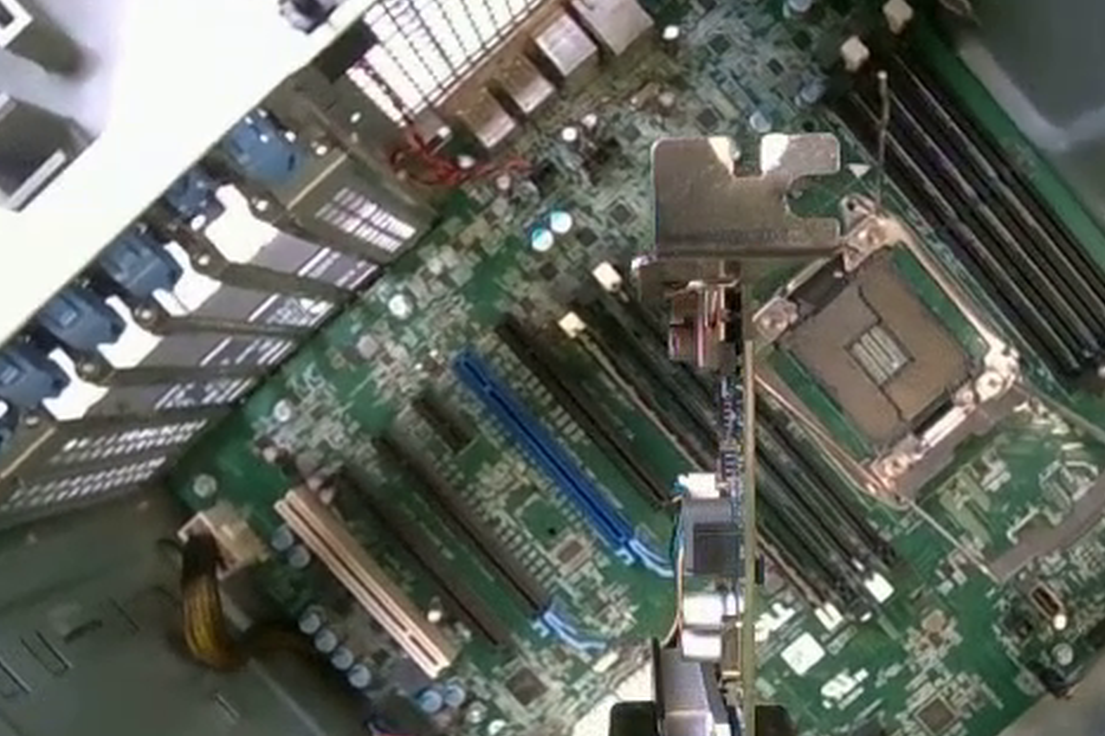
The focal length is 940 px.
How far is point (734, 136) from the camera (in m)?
0.336
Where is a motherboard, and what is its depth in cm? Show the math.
Pixel: (1002, 453)
Edge pixels: (424, 716), (1035, 153)
Size in the image = √((1035 - 424)² + (716 - 153)²) = 831 px
Actual size ≈ 30.5 cm
Distance = focal length · actual size / size in the image = 940 · 30.5 / 831 = 34.5 cm
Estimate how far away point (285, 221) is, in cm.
23.8
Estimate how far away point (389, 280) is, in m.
0.342
